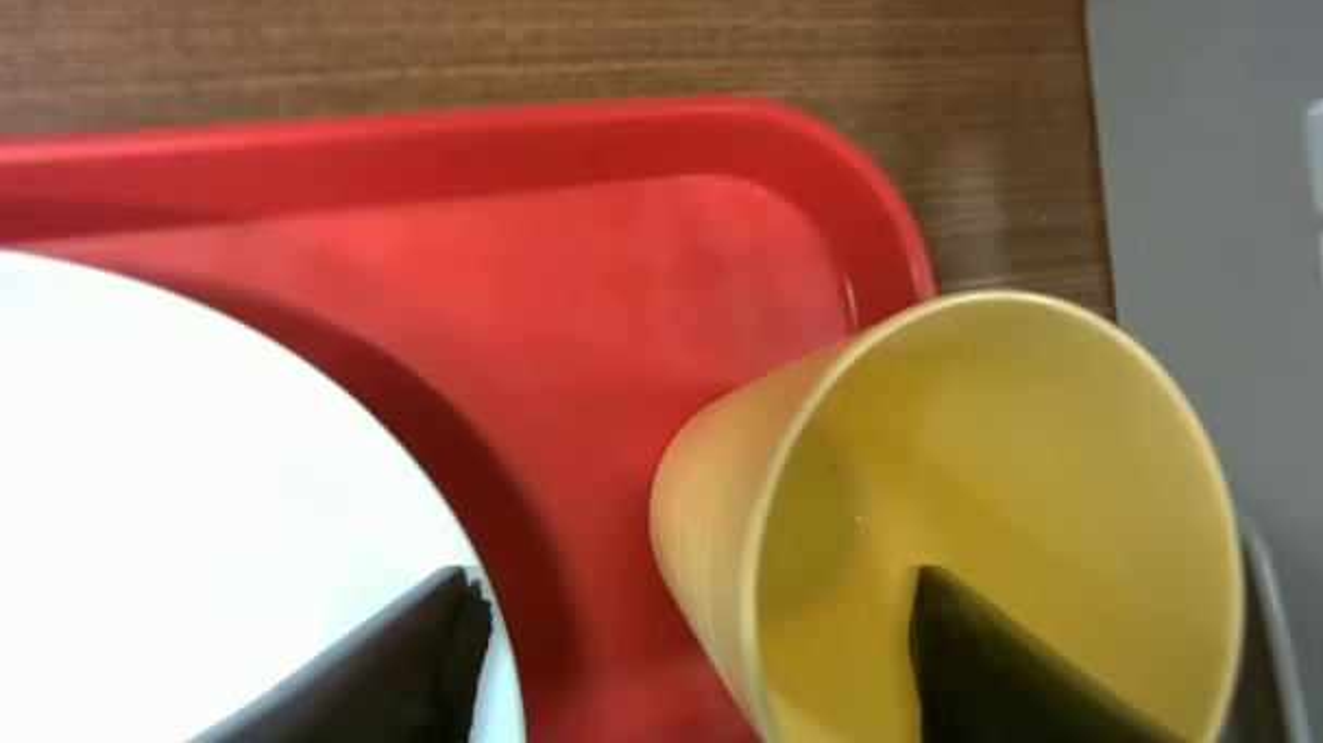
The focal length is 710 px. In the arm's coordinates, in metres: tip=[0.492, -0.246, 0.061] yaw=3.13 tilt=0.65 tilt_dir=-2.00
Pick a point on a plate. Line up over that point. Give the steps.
Plate: pixel (197, 502)
Going straight down, the gripper lands at: (691, 603)
Offset right in the picture ≈ -0.077 m
Offset up in the picture ≈ 0.009 m
Picture right, in the arm's axes = (cos(yaw), sin(yaw)) = (cos(3.13), sin(3.13)) = (-1.000, 0.012)
Picture up, in the arm's axes = (-sin(yaw), cos(yaw)) = (-0.012, -1.000)
Move = offset right · picture right + offset up · picture up = -0.077 · (-1.000, 0.012) + 0.009 · (-0.012, -1.000) = (0.077, -0.010) m
New position = tip + move = (0.492, -0.246) + (0.077, -0.010) = (0.569, -0.256) m
Distance to move = √(0.077² + (-0.010)²) = 0.078 m
Lined up to begin with (within 0.02 m)? 0.078 ≥ 0.02, so no
